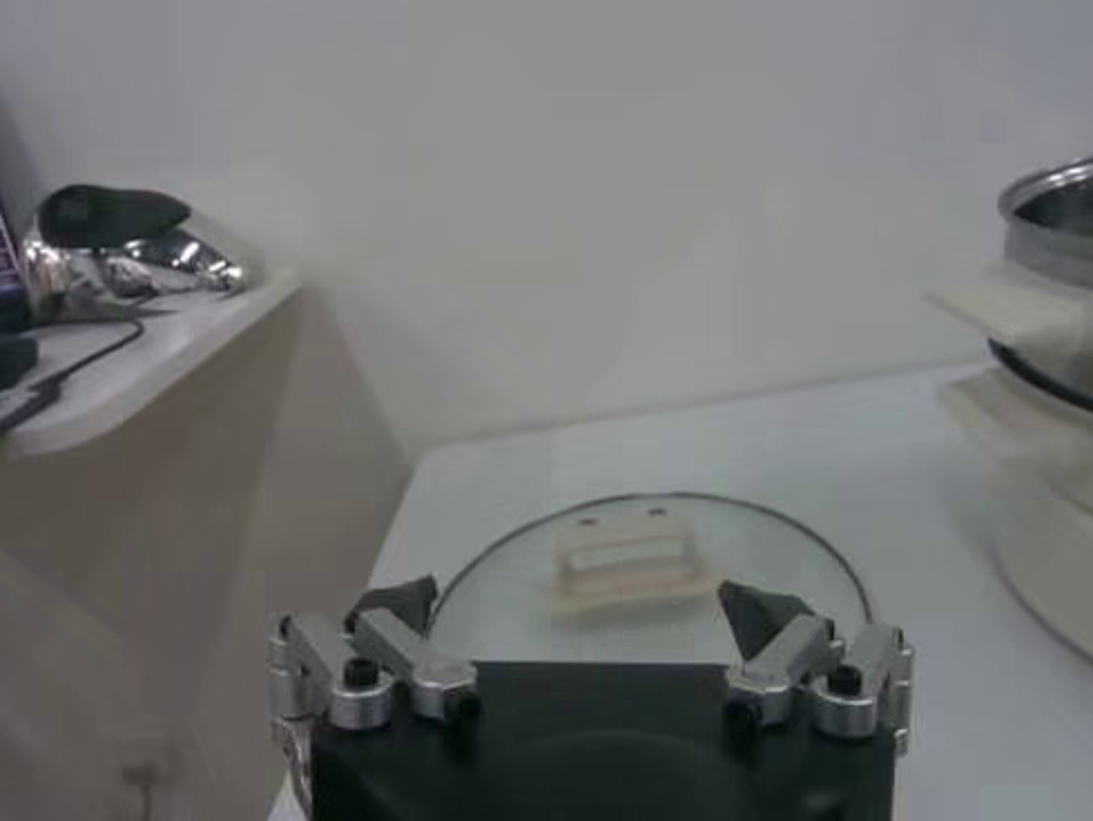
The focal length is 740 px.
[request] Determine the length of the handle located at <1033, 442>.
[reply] roughly 78 mm
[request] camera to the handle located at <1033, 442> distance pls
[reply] roughly 336 mm
